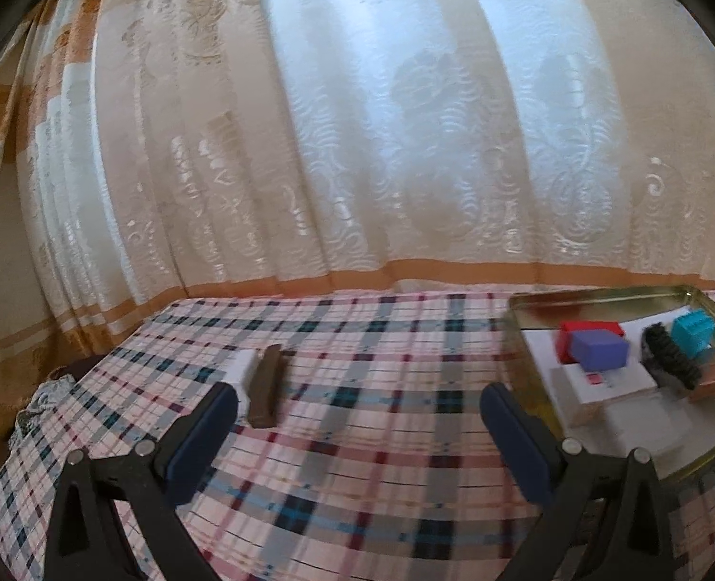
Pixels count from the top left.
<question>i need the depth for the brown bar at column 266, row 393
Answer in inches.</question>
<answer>8.3</answer>
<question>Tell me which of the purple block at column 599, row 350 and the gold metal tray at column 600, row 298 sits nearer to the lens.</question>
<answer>purple block</answer>
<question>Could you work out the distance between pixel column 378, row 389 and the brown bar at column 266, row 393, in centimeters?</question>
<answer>9.2</answer>
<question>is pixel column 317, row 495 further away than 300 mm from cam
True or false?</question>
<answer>false</answer>
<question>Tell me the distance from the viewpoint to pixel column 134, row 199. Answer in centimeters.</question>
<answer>40.8</answer>
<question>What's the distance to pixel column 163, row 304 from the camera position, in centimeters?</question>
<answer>51.7</answer>
